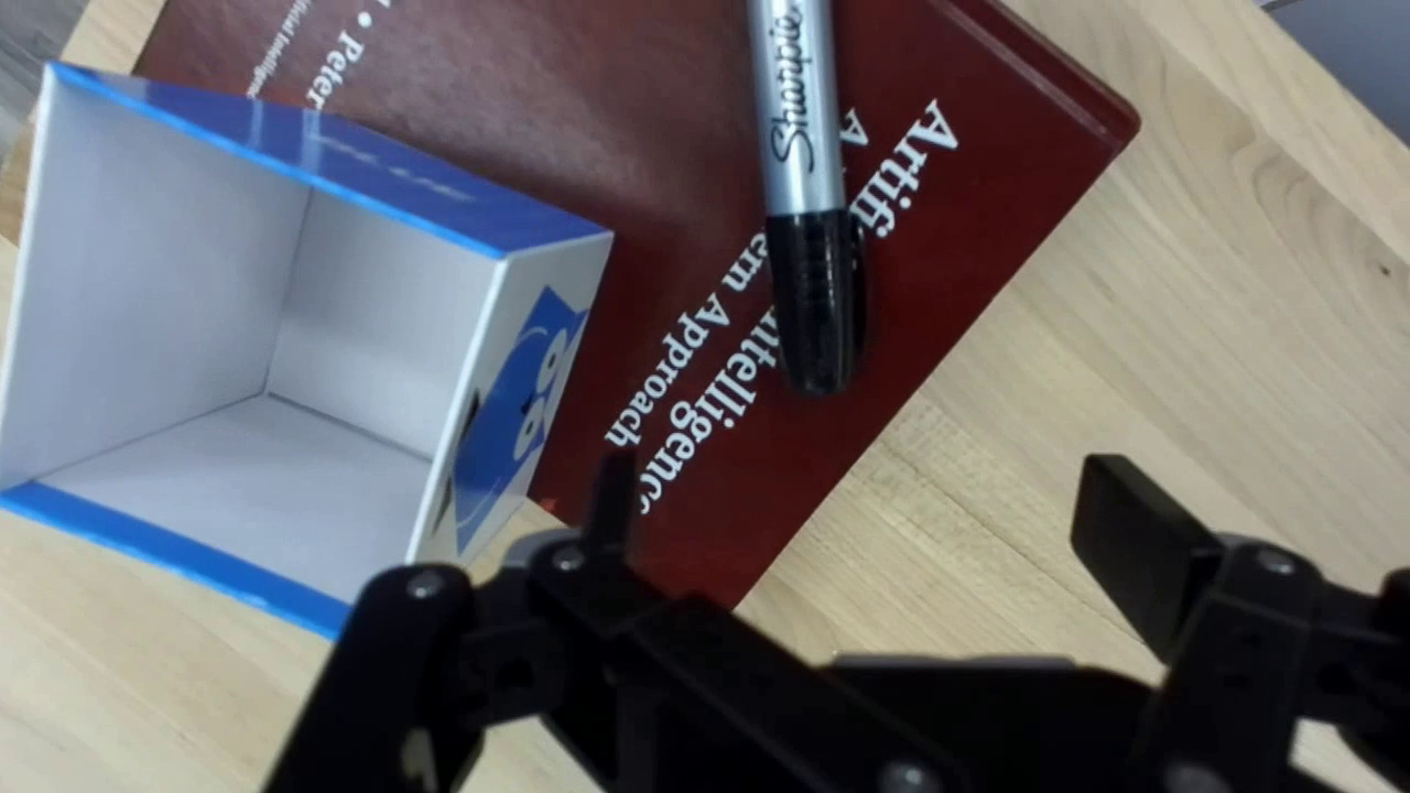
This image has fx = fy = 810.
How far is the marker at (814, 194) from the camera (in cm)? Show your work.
Physical span ≈ 2.0 cm
Endpoints: (765, 200), (844, 191)
Apparent span = √((844 − 765)² + (200 − 191)²) = 80 px
Distance from the camera = focal length × physical span ÷ apparent span = 810 × 2.0 ÷ 80 = 20.2 cm
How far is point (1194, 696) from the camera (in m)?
0.082
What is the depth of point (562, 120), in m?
0.228
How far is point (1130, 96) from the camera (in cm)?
24.7
